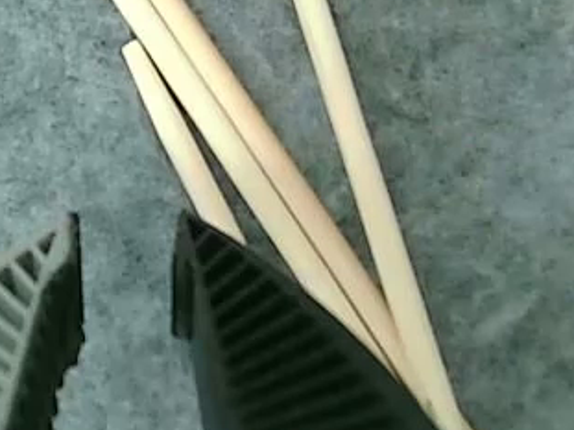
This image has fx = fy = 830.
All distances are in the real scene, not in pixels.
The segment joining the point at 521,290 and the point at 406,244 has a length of 2.3 cm.
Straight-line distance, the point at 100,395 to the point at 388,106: 7.7 cm.
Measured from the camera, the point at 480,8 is 16.7 cm away.
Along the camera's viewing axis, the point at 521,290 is 16.6 cm out.
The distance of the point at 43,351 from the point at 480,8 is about 11.0 cm.
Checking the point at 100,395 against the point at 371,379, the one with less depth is the point at 371,379.
